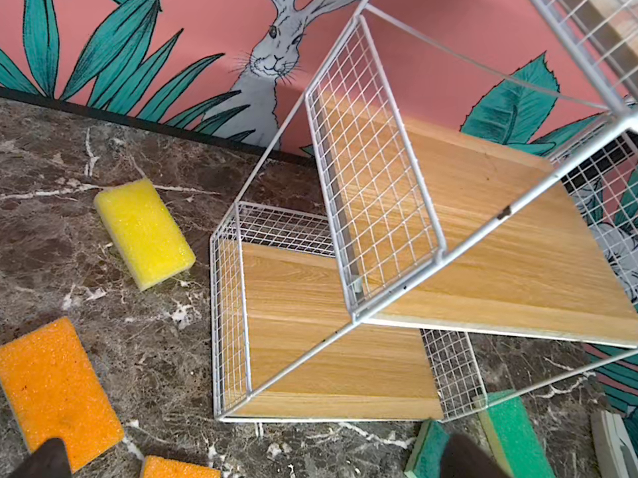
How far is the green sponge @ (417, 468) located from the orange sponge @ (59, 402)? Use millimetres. 381
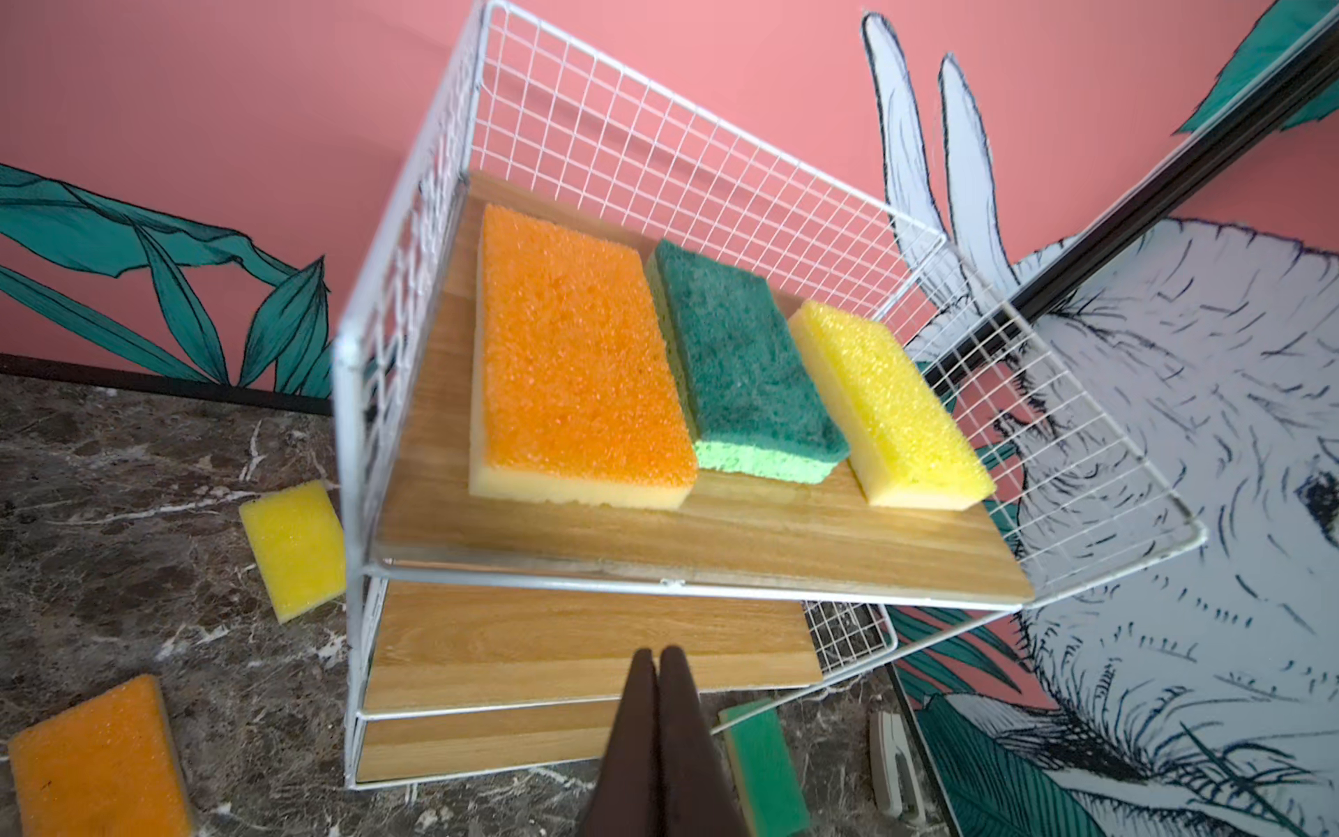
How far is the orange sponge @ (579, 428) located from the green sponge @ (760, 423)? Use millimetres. 73
